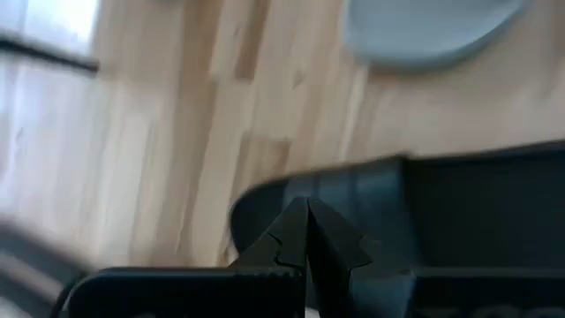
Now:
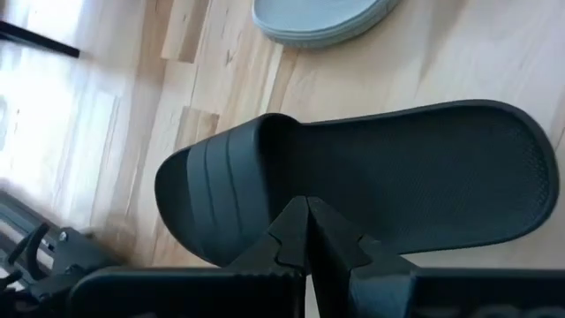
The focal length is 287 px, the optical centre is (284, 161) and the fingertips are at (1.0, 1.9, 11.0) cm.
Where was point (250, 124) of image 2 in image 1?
[379, 165]
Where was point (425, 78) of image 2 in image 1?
[544, 106]
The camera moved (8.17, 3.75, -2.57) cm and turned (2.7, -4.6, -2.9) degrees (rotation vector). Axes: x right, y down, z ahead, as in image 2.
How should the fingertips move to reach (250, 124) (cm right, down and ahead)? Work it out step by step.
Match in image 1: (379, 165)
Lens distortion: small
Without the rotation = (379, 165) rotated by (-2.7, 4.6, 2.9) degrees = (405, 184)
Shift in x = 405 - 250 = 155 px
Pixels from centre = 405 - 284 = 121 px
Depth = (focal length · move right - pixels from centre · move ahead) / shift = (287 · 8.17 - 121 · (-2.57)) / 155 = (2344.79 - (-310.97)) / 155 = 2655.76 / 155 = 17.1 cm
Right of the camera = (x - centre x) · depth / focal length = (250 - 284) · 17.1 / 287 = -2.0 cm
Down from the camera = (y - centre y) · depth / focal length = (124 - 161) · 17.1 / 287 = -2.2 cm
From the fingertips = (right, down, depth) - fingertips = (-2.0, -2.2, 17.1) - (1.0, 1.9, 11.0) = (-3.0, -4.1, 6.1) cm
Between the fingers? no
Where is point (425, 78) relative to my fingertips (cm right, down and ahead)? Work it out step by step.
Match in image 1: (544, 106)
Lens distortion: small
Without the rotation = (544, 106) rotated by (-2.7, 4.6, 2.9) degrees = (590, 131)
Shift in x = 590 - 425 = 165 px
Pixels from centre = 590 - 284 = 306 px
Depth = (focal length · move right - pixels from centre · move ahead) / shift = (287 · 8.17 - 306 · (-2.57)) / 165 = (2344.79 - (-786.42)) / 165 = 3131.21 / 165 = 19.0 cm
Right of the camera = (x - centre x) · depth / focal length = (425 - 284) · 19.0 / 287 = 9.3 cm
Down from the camera = (y - centre y) · depth / focal length = (78 - 161) · 19.0 / 287 = -5.5 cm
From the fingertips = (right, down, depth) - fingertips = (9.3, -5.5, 19.0) - (1.0, 1.9, 11.0) = (8.3, -7.4, 8.0) cm
Between the fingers? no
